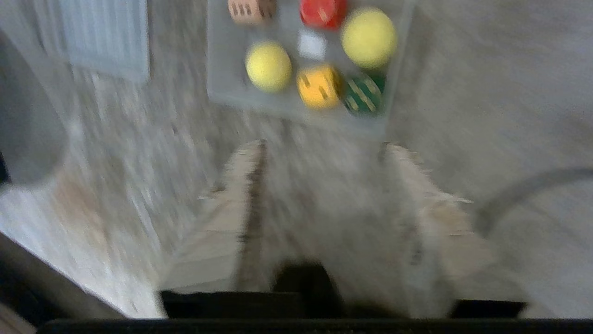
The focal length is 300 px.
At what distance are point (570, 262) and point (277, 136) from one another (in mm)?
468

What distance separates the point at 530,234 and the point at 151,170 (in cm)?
74.2

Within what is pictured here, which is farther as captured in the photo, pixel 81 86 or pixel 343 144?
pixel 81 86

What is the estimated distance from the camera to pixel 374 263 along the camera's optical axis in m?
0.523

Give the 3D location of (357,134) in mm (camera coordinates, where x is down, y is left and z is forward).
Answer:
(-55, -98, 475)

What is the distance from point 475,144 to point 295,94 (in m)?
0.279

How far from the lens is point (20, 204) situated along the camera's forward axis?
105.9 cm

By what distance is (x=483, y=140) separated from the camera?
0.404 metres

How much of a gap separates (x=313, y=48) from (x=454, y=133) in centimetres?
24.5

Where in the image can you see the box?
[217, 69]

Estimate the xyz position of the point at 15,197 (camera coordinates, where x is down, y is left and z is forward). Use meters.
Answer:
(0.099, 1.008, 1.062)

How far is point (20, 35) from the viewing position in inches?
30.89

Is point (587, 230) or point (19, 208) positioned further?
point (19, 208)

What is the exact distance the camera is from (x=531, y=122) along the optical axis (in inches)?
14.81

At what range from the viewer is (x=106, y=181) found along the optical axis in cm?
79.6

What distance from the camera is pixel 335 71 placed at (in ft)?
1.412

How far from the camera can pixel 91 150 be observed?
78.8 cm

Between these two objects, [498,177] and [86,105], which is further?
[86,105]
